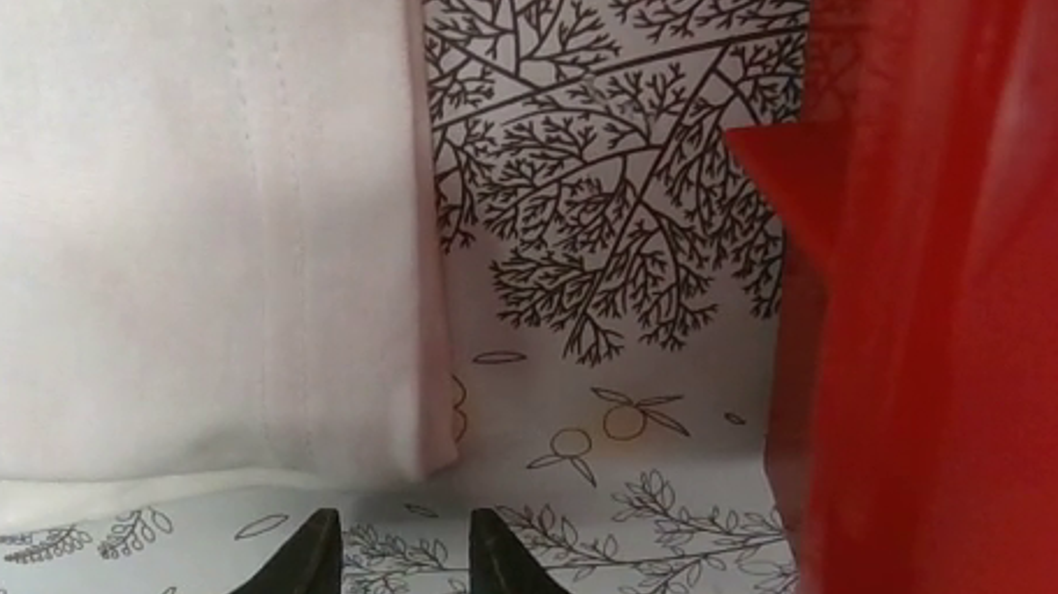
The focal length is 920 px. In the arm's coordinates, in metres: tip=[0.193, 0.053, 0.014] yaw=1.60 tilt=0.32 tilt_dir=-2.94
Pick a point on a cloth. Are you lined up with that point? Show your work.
Cloth: pixel (42, 124)
Where the gripper would land: (405, 504)
Error right in the picture ≈ -0.048 m
Error up in the picture ≈ 0.063 m
Picture right, in the arm's axes = (cos(yaw), sin(yaw)) = (cos(1.60), sin(1.60)) = (-0.029, 1.000)
Picture up, in the arm's axes = (-sin(yaw), cos(yaw)) = (-1.000, -0.029)
Move = error right * picture right + error up * picture up = -0.048 * (-0.029, 1.000) + 0.063 * (-1.000, -0.029) = (-0.062, -0.050) m
New position = tip + move = (0.193, 0.053) + (-0.062, -0.050) = (0.131, 0.003) m
Distance to move = sqrt((-0.062)^2 + (-0.050)^2) = 0.080 m
Lined up (within 0.02 m)? 0.080 >= 0.02, so no
